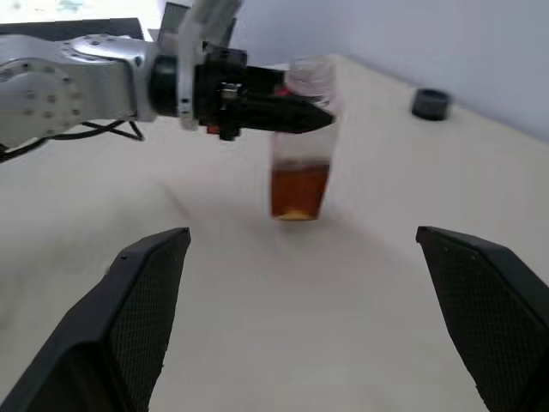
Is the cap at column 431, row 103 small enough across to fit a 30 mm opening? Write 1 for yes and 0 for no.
0

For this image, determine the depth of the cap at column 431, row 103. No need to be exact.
606 mm

